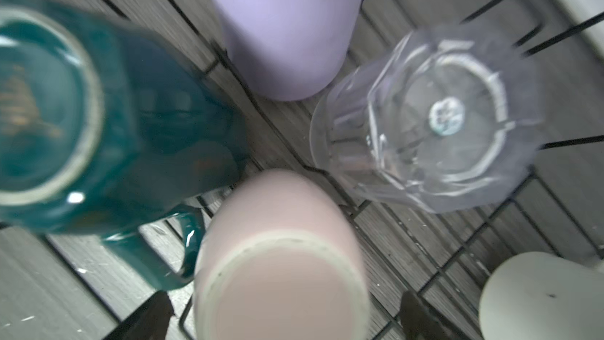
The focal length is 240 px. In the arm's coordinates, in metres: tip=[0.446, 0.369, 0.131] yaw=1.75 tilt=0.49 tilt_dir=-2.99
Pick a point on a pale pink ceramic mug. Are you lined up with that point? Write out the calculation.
Pale pink ceramic mug: pixel (272, 239)
Where the gripper would land: (283, 302)
Gap right in the image ≈ -0.003 m
Gap up in the image ≈ 0.028 m
Image right, in the arm's axes = (cos(yaw), sin(yaw)) = (cos(1.75), sin(1.75)) = (-0.178, 0.984)
Image up, in the arm's axes = (-sin(yaw), cos(yaw)) = (-0.984, -0.178)
Move = gap right × image right + gap up × image up = -0.003 × (-0.178, 0.984) + 0.028 × (-0.984, -0.178) = (-0.027, -0.008) m
Target = tip + move = (0.446, 0.369) + (-0.027, -0.008) = (0.419, 0.361) m
Distance to move = √((-0.027)² + (-0.008)²) = 0.028 m
Lined up (within 0.02 m)? 0.028 ≥ 0.02, so no
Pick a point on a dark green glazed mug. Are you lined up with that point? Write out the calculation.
Dark green glazed mug: pixel (96, 130)
Where the gripper would land: (283, 302)
Gap right in the image ≈ -0.046 m
Gap up in the image ≈ 0.058 m
Image right, in the arm's axes = (cos(yaw), sin(yaw)) = (cos(1.75), sin(1.75)) = (-0.178, 0.984)
Image up, in the arm's axes = (-sin(yaw), cos(yaw)) = (-0.984, -0.178)
Move = gap right × image right + gap up × image up = -0.046 × (-0.178, 0.984) + 0.058 × (-0.984, -0.178) = (-0.049, -0.056) m
Target = tip + move = (0.446, 0.369) + (-0.049, -0.056) = (0.397, 0.313) m
Distance to move = √((-0.049)² + (-0.056)²) = 0.074 m
Lined up (within 0.02 m)? 0.074 ≥ 0.02, so no
